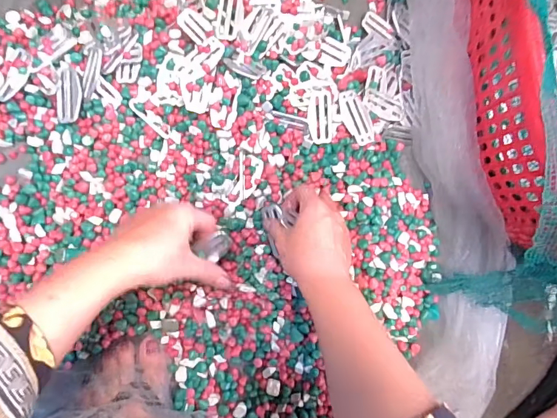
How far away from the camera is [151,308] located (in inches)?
17.05

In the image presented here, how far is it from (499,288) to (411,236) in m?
0.12

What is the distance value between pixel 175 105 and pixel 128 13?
119 mm

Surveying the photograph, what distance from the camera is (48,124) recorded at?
0.45m

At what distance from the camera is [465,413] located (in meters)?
0.46

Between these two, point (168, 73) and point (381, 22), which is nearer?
point (168, 73)

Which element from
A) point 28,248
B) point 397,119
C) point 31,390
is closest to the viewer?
point 31,390

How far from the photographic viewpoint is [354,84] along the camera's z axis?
49.2 centimetres

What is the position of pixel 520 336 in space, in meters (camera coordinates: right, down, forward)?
(0.309, 0.163, 0.525)

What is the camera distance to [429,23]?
0.47 m

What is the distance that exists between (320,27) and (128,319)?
1.271ft

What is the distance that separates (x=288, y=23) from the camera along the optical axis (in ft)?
1.53

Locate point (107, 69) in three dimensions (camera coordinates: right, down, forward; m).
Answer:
(-0.189, -0.153, 0.454)

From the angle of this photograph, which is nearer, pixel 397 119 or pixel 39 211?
pixel 39 211

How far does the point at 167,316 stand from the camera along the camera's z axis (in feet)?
1.42

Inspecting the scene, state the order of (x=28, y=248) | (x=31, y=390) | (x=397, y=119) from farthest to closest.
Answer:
(x=397, y=119) > (x=28, y=248) > (x=31, y=390)

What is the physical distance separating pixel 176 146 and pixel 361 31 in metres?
0.27

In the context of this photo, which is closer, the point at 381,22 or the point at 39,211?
the point at 39,211

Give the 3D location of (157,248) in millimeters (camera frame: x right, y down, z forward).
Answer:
(-101, 33, 345)

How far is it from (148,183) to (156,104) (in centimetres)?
8.8

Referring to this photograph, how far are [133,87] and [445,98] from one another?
1.162 feet

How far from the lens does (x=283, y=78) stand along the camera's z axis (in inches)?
18.58

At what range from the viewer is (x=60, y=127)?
1.484 feet
